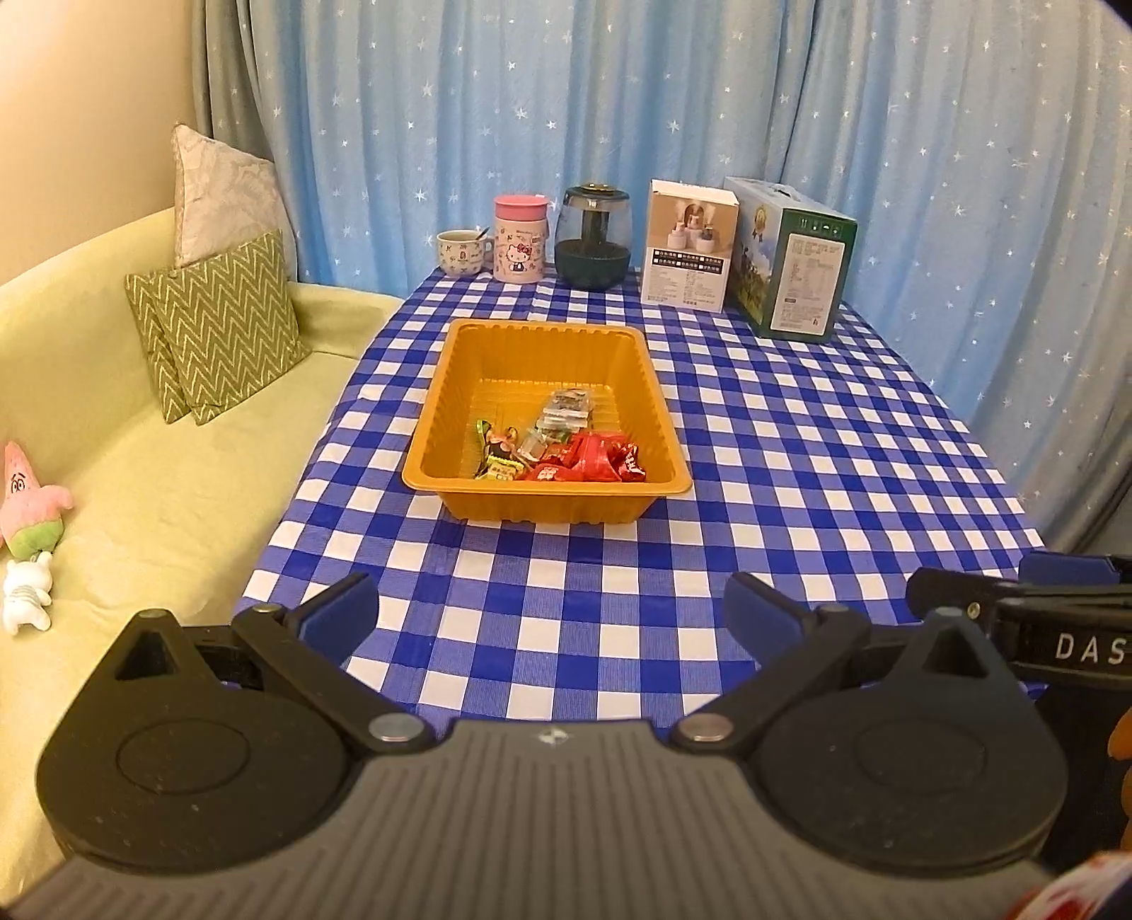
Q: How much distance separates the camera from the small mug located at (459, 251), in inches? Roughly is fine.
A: Roughly 33 in
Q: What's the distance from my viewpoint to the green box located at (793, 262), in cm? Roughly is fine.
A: Roughly 66 cm
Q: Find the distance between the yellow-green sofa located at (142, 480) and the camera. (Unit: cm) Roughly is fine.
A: Roughly 87 cm
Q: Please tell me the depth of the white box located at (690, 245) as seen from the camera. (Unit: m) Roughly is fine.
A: Roughly 0.74 m
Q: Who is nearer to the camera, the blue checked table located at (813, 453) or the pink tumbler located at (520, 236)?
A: The blue checked table
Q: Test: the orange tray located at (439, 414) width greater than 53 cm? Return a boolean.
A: False
